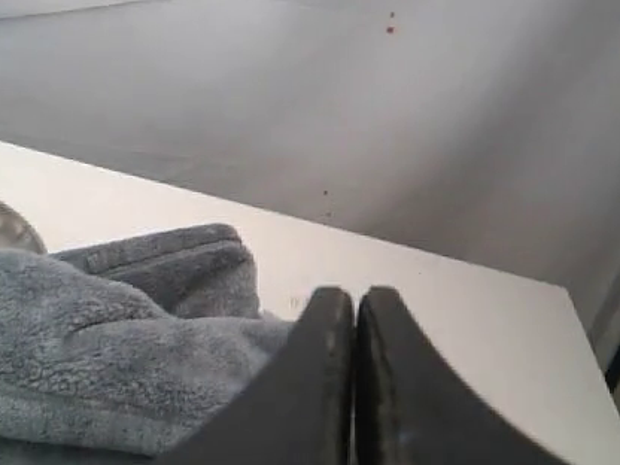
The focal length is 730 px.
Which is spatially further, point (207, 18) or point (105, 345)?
point (207, 18)

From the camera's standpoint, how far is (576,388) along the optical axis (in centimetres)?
62.4

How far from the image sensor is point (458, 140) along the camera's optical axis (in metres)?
0.998

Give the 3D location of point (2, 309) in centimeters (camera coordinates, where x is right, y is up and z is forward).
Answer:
(-14.5, -3.6, 36.3)

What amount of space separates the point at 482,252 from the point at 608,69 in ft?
1.034

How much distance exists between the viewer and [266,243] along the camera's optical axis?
685 mm

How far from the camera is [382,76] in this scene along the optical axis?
0.957 m

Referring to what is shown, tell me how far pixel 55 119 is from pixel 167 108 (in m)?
0.152

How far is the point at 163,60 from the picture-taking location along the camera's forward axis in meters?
0.955

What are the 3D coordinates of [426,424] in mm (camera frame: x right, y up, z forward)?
(12, -19, 76)

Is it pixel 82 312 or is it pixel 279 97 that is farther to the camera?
pixel 279 97

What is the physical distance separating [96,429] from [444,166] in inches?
29.30

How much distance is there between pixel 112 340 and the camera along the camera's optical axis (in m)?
0.373

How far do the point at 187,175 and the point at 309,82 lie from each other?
0.732 ft

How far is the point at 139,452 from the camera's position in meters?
0.363

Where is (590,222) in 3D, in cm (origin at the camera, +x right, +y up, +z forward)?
(40.8, 1.4, 105.5)

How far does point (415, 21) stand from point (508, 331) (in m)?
0.440

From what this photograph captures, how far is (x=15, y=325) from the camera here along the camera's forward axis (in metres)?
0.357

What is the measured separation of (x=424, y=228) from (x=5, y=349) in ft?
2.567

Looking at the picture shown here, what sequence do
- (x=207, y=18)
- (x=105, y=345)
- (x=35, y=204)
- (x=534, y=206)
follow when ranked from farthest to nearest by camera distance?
1. (x=534, y=206)
2. (x=207, y=18)
3. (x=35, y=204)
4. (x=105, y=345)

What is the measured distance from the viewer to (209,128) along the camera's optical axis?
1005 mm

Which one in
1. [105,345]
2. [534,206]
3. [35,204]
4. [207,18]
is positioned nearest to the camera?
[105,345]
